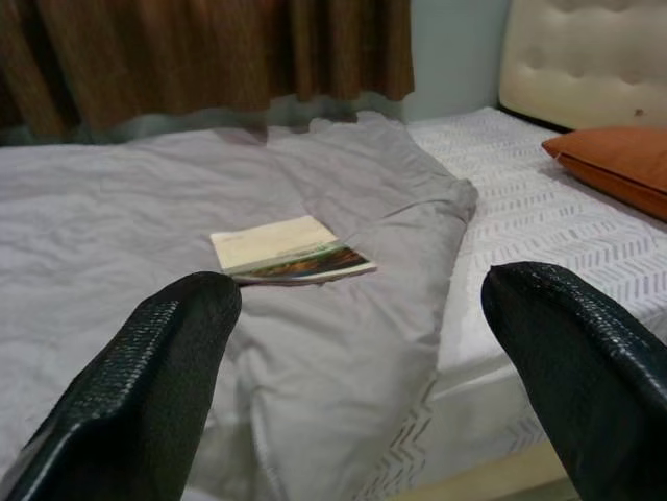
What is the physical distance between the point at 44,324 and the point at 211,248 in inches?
10.18

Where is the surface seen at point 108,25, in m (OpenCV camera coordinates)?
(-0.555, -0.553, 1.024)

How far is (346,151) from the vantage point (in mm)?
1072

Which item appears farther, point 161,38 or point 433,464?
point 161,38

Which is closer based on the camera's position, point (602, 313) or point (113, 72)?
point (602, 313)

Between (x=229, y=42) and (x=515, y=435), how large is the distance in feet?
3.301

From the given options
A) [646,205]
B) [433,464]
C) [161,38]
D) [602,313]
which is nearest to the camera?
[602,313]

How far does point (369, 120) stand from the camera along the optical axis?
49.35 inches

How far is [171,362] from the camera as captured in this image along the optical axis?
2.64 inches

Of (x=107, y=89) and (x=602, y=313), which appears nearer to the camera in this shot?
(x=602, y=313)

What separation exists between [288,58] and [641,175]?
866mm

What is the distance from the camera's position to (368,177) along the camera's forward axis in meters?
0.937

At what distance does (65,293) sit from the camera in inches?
24.07

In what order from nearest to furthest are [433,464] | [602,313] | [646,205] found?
[602,313]
[433,464]
[646,205]

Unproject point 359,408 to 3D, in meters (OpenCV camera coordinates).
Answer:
(0.023, 0.158, 0.427)

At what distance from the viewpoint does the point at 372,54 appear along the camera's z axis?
1.194 metres

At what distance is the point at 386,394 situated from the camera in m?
0.444

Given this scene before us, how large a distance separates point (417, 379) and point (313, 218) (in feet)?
1.337

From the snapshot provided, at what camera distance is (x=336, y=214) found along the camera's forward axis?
2.632 ft

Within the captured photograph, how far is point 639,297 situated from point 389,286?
0.367 metres

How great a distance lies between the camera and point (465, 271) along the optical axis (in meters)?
0.652

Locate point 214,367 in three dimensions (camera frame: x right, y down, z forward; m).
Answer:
(-0.026, 0.025, 0.091)

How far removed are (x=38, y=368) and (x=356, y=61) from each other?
1016mm
